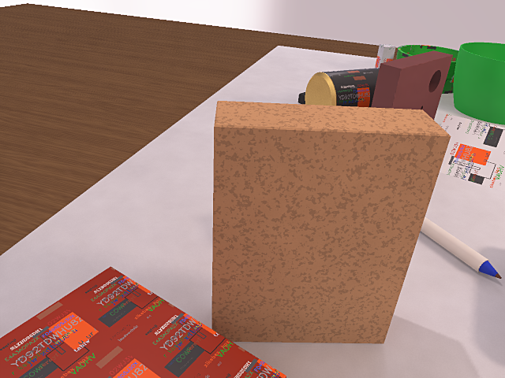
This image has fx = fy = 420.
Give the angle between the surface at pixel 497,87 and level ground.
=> 82 deg
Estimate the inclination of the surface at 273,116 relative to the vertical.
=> 90 deg
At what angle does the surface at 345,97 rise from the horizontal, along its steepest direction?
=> 68 deg
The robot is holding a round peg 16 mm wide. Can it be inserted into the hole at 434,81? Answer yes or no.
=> yes
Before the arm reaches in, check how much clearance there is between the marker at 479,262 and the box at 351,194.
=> 103 mm
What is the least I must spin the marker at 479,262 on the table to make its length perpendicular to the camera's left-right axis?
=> 30 deg
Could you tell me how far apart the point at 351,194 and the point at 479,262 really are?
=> 188 mm
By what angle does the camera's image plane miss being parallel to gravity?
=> 31 deg
